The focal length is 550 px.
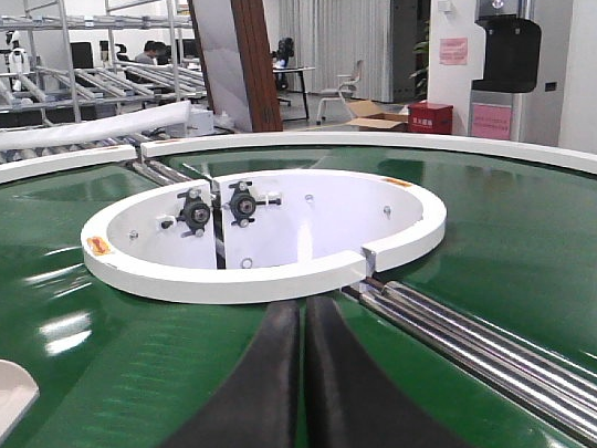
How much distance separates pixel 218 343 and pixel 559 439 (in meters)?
0.356

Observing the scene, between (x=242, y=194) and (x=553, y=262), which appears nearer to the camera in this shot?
(x=553, y=262)

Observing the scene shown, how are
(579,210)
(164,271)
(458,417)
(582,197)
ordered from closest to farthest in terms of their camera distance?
(458,417)
(164,271)
(579,210)
(582,197)

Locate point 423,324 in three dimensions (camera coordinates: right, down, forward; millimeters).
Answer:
(152, 122, 670)

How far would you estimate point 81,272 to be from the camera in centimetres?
84.3

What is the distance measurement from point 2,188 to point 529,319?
47.80 inches

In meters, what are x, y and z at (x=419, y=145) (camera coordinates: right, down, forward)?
(0.369, -0.239, 1.656)

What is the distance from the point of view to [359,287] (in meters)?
0.763

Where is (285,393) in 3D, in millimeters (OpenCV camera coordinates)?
(-2, 26, 84)

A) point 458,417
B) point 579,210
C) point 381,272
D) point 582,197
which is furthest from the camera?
point 582,197

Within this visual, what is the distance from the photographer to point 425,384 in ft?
1.834

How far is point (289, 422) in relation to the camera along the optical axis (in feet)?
0.260

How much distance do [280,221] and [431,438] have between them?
46.88 inches

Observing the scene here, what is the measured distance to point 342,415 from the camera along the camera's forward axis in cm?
7.5

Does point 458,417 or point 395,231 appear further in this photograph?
point 395,231

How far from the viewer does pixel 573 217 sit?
3.347 ft

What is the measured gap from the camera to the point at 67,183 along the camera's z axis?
1.371m

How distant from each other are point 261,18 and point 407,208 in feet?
4.279

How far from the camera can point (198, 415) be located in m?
0.077

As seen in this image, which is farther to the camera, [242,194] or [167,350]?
[242,194]

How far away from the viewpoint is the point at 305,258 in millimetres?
1242

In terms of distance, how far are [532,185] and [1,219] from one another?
1.131 meters
